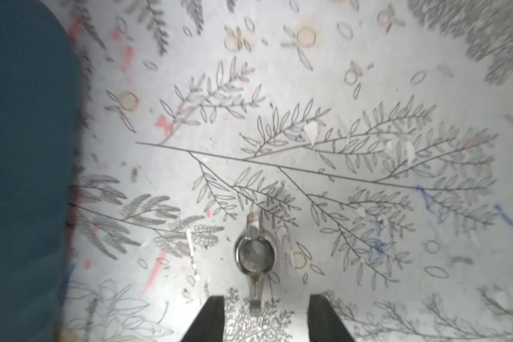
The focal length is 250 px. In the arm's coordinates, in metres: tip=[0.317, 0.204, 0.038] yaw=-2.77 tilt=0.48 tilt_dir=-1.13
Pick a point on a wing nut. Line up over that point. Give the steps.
Wing nut: pixel (254, 254)
Going straight down, the gripper lands at: (268, 288)
Offset right in the image ≈ -0.006 m
Offset up in the image ≈ 0.014 m
Image right, in the arm's axes = (cos(yaw), sin(yaw)) = (cos(-2.77), sin(-2.77)) = (-0.932, -0.363)
Image up, in the arm's axes = (-sin(yaw), cos(yaw)) = (0.363, -0.932)
Move = offset right × image right + offset up × image up = -0.006 × (-0.932, -0.363) + 0.014 × (0.363, -0.932) = (0.011, -0.011) m
New position = tip + move = (0.317, 0.204) + (0.011, -0.011) = (0.328, 0.193) m
Length of the move = √(0.011² + (-0.011)²) = 0.016 m
Already lined up (within 0.02 m)? 0.016 < 0.02, so yes
